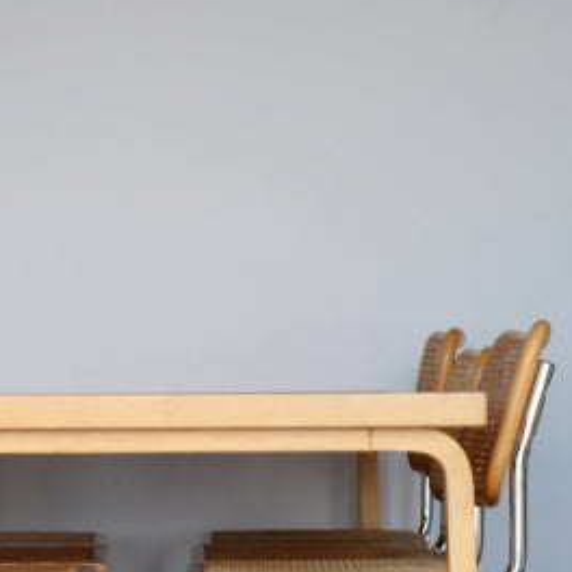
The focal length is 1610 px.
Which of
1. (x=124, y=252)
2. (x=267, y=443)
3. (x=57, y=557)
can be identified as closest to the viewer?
(x=267, y=443)

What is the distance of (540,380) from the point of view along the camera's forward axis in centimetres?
225

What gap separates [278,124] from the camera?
3068 mm

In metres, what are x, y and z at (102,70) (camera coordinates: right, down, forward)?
(-0.35, -0.41, 3.05)

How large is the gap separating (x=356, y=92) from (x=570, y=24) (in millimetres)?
422

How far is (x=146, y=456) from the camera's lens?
303cm

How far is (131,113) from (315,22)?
15.3 inches

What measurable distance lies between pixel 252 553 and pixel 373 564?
0.98 ft

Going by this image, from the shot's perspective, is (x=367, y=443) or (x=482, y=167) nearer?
(x=367, y=443)

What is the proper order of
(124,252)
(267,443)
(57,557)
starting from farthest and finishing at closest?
(124,252)
(57,557)
(267,443)

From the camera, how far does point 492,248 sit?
3.08 metres

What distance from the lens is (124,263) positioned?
3.03 meters

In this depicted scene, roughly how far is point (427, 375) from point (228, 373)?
0.41 metres

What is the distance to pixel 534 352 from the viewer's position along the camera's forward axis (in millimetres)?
2183

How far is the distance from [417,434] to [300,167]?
1.04 meters

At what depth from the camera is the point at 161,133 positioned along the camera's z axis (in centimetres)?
305

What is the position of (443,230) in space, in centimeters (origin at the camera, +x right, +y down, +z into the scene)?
(29, -10, 308)

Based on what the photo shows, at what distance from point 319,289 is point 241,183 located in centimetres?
25

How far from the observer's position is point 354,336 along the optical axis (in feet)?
10.0

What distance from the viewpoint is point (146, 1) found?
10.1 feet

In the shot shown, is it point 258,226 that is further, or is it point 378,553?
point 258,226

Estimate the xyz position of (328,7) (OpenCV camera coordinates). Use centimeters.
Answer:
(8, -52, 309)

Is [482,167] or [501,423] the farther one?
[482,167]
